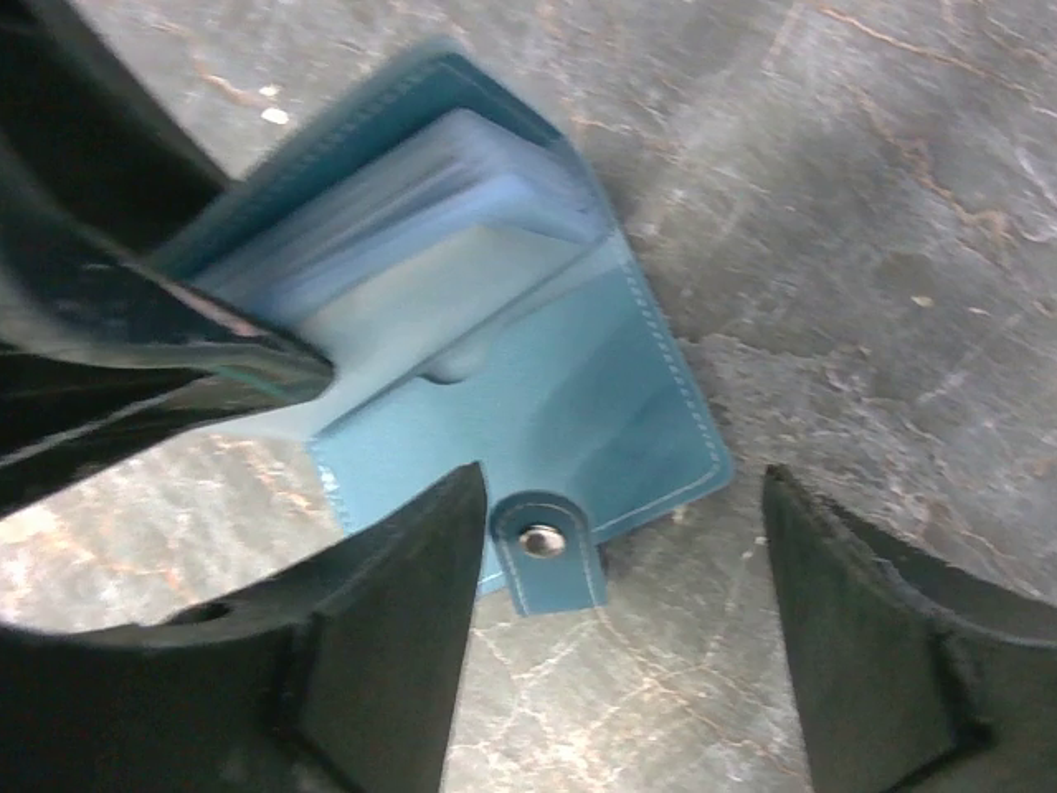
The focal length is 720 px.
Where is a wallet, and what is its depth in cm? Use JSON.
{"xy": [417, 243], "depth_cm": 12.4}
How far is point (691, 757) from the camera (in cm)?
17.4
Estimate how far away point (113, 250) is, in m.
0.092
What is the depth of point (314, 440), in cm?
19.5
